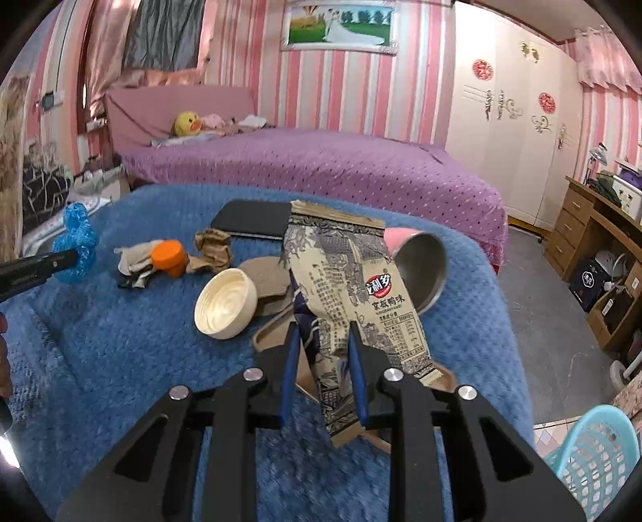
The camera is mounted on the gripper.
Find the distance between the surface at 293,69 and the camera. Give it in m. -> 2.21 meters
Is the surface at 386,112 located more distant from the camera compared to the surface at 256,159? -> yes
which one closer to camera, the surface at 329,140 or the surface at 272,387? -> the surface at 272,387
